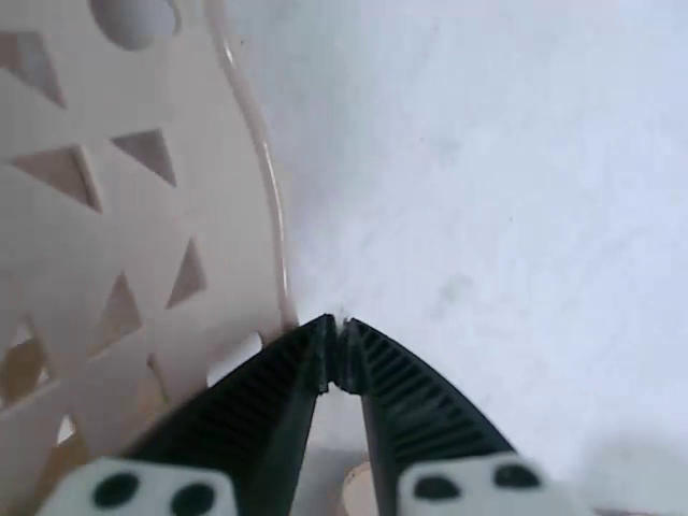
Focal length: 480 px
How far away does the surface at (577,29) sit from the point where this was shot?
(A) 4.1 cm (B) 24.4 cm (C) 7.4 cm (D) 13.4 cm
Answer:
(D)
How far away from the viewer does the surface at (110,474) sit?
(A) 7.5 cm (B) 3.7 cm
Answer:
(A)
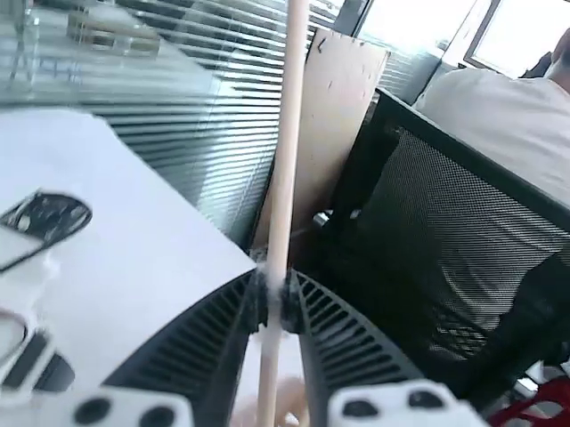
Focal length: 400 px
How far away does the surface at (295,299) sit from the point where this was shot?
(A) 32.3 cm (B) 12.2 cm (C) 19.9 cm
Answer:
(B)
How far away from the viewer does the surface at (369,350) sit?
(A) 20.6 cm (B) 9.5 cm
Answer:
(B)
